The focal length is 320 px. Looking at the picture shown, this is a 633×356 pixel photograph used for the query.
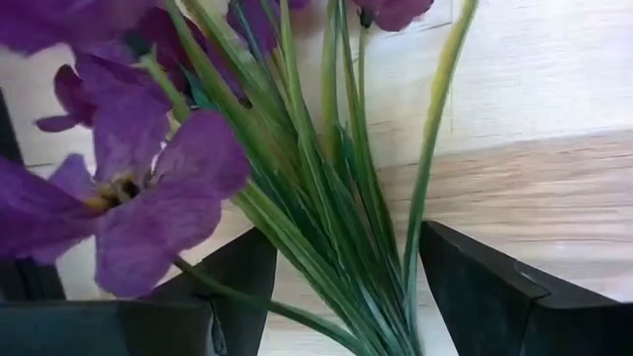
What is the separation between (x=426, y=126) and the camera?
10.4 cm

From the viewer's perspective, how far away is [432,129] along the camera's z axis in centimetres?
10.4

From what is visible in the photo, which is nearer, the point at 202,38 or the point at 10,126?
the point at 202,38

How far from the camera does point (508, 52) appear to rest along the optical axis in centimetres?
9.6

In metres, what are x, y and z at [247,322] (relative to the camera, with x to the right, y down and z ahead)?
(-0.017, 0.034, 0.077)

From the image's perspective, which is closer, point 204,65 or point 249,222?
point 204,65

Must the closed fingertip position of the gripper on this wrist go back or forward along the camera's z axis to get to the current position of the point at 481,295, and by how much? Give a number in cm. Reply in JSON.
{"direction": "back", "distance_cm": 3.7}

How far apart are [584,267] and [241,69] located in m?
0.14

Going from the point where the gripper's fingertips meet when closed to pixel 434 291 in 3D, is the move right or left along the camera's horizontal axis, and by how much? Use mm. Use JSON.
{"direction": "right", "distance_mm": 24}

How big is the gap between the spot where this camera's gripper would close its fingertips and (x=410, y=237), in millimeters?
22

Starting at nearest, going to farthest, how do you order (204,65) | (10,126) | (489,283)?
(489,283), (204,65), (10,126)

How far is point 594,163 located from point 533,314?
74mm

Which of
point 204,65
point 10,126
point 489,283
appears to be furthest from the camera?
point 10,126

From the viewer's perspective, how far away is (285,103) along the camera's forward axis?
101 millimetres

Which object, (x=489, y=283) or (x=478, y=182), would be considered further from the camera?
(x=478, y=182)

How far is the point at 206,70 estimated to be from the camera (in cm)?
9.4

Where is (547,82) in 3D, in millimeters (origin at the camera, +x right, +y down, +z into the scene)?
(70, -30, 97)

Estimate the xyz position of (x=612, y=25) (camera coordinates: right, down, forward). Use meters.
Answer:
(0.085, -0.045, 0.092)

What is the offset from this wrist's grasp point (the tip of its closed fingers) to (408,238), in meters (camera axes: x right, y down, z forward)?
(0.021, 0.001, 0.003)

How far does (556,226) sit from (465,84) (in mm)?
59

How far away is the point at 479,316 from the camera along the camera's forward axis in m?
0.07

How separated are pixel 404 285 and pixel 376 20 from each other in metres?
0.09

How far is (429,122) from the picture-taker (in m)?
0.10

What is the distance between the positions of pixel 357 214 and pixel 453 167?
36 mm

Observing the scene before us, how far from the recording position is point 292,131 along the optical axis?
0.334 ft

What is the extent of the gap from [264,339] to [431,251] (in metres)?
0.08

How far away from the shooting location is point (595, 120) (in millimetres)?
99
